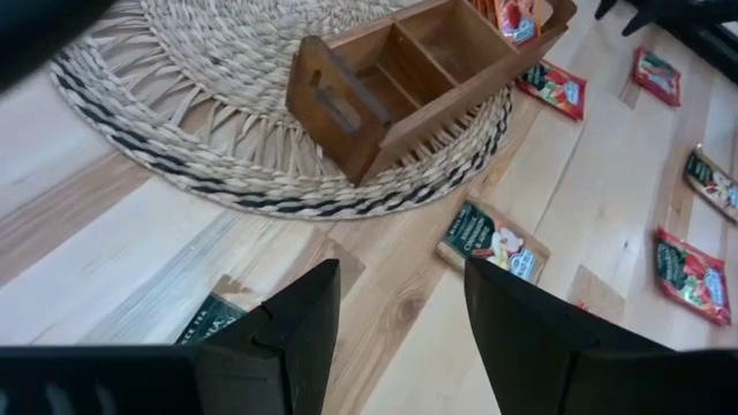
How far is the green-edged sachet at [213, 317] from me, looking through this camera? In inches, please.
Roughly 7.6in from the viewpoint.
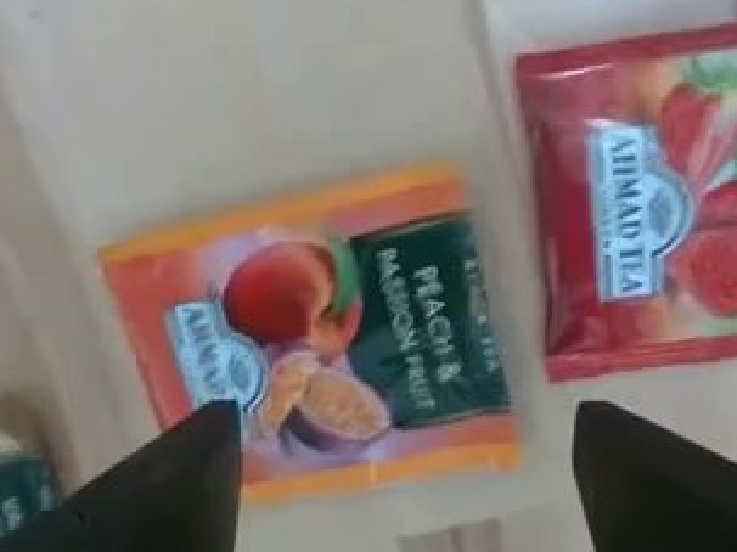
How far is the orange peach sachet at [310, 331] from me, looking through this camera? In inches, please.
Roughly 6.4in from the viewpoint.
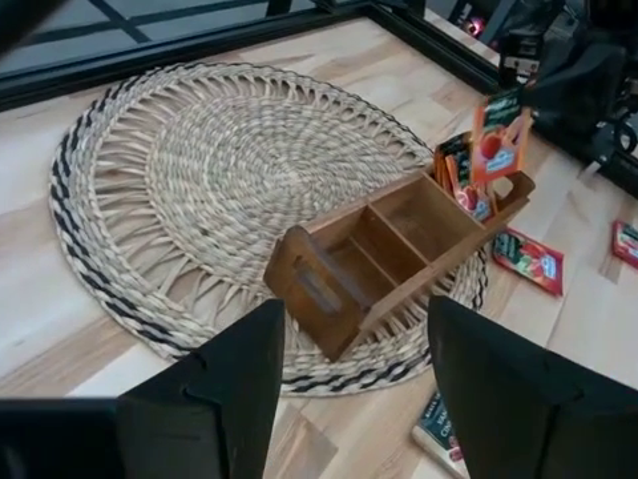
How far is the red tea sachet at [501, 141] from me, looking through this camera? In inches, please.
Roughly 13.7in from the viewpoint.
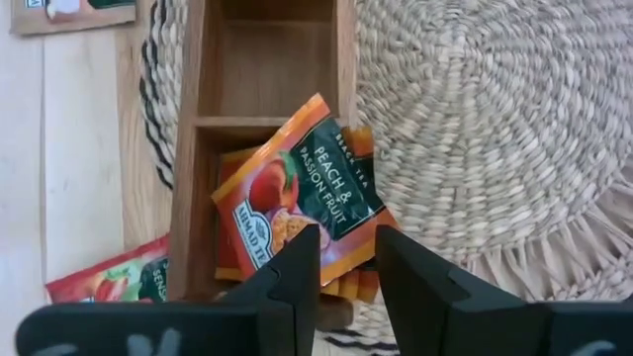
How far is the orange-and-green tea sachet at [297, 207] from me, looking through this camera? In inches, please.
Roughly 5.0in from the viewpoint.
